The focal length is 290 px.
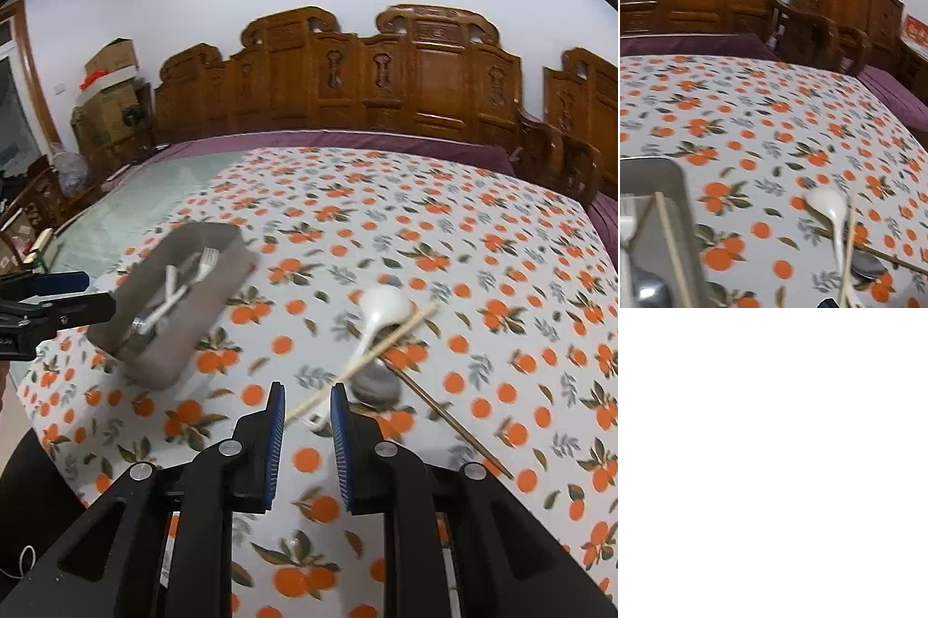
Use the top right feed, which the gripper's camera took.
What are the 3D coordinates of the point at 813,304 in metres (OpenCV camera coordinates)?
(0.043, 0.139, 0.243)

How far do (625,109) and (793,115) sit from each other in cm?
28.4

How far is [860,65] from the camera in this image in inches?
35.28

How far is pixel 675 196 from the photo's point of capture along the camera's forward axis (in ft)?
0.917

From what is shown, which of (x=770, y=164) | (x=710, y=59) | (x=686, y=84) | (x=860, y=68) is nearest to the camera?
(x=770, y=164)

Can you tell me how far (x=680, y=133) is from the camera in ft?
1.258

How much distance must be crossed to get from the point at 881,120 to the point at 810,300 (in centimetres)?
50.5

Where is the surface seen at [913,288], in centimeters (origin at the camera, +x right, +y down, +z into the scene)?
(18.2, 14.9, 29.5)

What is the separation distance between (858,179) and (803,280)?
20.6 centimetres

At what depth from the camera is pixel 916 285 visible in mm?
302

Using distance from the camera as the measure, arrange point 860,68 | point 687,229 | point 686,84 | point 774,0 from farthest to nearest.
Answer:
point 774,0 → point 860,68 → point 686,84 → point 687,229

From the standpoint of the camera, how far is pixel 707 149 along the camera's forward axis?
372 millimetres

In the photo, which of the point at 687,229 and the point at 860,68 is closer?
the point at 687,229

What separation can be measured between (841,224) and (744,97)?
30.2 centimetres

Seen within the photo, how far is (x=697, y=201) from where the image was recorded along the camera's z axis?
29.8 centimetres

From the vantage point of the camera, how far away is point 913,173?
504 millimetres

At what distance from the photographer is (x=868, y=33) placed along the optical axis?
4.809 ft

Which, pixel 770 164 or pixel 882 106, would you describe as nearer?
pixel 770 164

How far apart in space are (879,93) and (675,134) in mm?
910

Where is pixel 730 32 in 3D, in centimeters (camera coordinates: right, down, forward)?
(-16.7, -56.6, 122.1)

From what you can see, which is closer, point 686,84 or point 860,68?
point 686,84

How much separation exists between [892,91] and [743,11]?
0.735m

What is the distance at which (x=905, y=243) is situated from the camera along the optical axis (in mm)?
349
